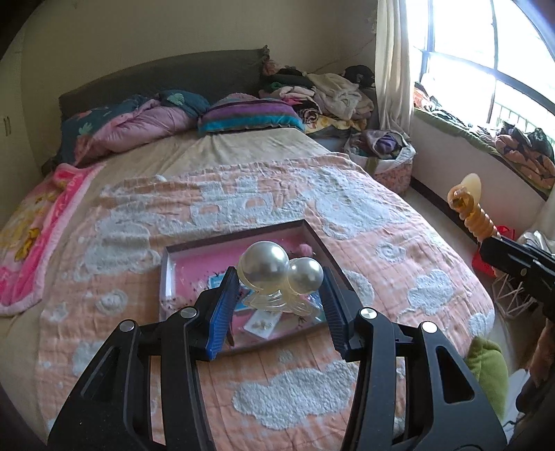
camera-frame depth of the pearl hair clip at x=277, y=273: 9.6 centimeters
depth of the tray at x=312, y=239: 43.1 centimeters
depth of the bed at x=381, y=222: 50.5 centimeters
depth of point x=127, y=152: 98.1 centimeters
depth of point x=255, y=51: 157.4 centimeters
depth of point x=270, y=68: 160.2 centimeters
